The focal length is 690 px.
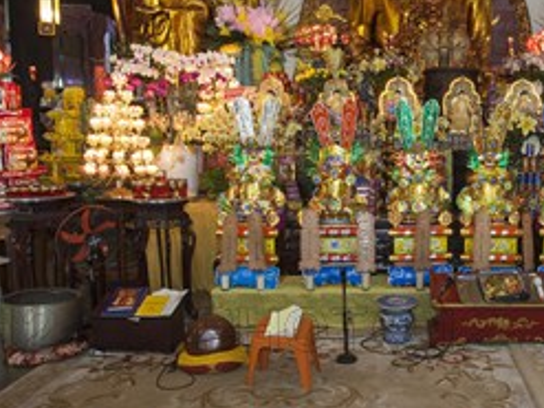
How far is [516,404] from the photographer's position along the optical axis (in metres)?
2.96

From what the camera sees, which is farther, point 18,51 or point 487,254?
point 18,51

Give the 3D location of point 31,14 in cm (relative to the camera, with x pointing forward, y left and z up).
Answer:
(785, 241, 197)

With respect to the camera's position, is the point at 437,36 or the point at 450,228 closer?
the point at 450,228

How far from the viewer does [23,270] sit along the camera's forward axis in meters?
4.85

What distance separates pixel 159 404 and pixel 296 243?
6.34 feet

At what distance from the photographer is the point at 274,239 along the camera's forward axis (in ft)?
15.4

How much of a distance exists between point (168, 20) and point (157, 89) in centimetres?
255

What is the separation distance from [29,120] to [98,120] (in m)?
0.54

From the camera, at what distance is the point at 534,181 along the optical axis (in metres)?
4.67

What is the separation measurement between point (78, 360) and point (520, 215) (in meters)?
2.87

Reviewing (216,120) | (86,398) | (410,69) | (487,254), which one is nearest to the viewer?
(86,398)

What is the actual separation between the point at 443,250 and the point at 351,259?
0.62 metres

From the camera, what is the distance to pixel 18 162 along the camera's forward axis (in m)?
5.24

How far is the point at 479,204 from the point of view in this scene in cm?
443

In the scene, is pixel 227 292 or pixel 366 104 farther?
pixel 366 104

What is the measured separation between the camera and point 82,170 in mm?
5583

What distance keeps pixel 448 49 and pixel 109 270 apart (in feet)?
14.7

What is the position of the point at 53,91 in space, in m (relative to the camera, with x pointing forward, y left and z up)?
(7.21, 2.02, 1.08)

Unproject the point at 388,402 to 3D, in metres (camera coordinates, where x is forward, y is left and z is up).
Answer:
(3.09, -0.54, -0.91)

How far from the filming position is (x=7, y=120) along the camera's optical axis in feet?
17.1

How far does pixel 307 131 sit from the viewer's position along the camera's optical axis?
561 cm

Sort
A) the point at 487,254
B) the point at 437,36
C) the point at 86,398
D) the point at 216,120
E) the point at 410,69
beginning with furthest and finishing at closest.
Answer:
the point at 437,36
the point at 410,69
the point at 216,120
the point at 487,254
the point at 86,398
